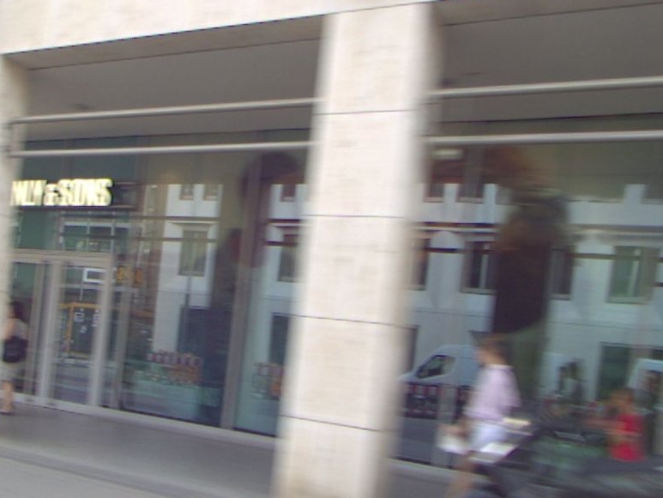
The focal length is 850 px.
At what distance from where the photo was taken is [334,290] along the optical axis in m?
7.38

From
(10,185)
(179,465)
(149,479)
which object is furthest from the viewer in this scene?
(10,185)

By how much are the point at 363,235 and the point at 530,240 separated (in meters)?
6.23

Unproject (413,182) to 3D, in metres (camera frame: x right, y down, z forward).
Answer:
(0.67, -0.52, 7.49)

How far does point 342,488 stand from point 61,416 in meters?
6.60

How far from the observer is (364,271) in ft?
23.9

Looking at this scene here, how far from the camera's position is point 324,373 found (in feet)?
24.0

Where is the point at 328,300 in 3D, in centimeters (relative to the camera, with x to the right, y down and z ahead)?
(-3, 44, 739)

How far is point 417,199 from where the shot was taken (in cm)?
753

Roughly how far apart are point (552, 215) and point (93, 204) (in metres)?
6.76

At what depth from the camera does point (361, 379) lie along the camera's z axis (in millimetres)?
7158

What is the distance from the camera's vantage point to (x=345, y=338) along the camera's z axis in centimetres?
725

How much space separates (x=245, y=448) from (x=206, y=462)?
5.10 feet

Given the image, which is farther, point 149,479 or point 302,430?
point 149,479

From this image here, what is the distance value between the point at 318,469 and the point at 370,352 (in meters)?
1.06

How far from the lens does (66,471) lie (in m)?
7.88

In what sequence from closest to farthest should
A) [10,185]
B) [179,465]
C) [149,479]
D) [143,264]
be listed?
[149,479] → [179,465] → [10,185] → [143,264]

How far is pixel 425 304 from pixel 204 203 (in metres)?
11.2

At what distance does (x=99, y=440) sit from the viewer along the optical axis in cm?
1020

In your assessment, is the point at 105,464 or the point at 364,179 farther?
the point at 105,464

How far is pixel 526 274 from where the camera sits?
509 inches

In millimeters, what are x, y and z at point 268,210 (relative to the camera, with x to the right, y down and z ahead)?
(-1159, -642, 15334)

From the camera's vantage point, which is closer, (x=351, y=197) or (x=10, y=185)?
(x=351, y=197)
